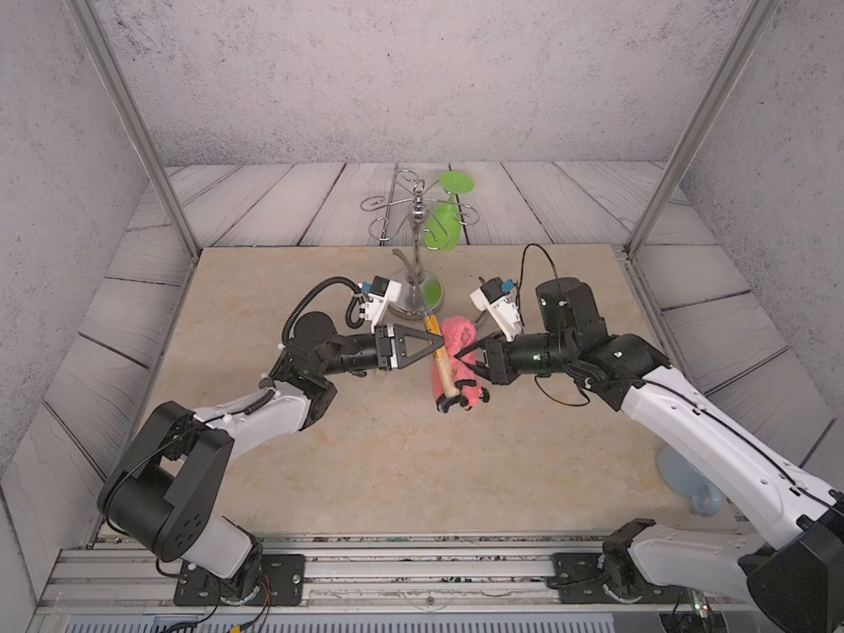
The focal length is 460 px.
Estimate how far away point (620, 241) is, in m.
1.264
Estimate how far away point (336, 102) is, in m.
0.974
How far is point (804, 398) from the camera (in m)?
0.769
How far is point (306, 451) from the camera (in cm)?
88.8
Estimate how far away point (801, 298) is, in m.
0.769
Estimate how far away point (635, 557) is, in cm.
62.7
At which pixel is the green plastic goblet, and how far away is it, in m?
(445, 218), 1.005 m
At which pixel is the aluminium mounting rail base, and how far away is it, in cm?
(258, 583), 73.5 cm
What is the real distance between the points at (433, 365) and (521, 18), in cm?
65.1
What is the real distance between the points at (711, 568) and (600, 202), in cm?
85.5
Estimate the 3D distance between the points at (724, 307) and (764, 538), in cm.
64.7
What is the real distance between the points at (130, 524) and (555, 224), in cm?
111.0
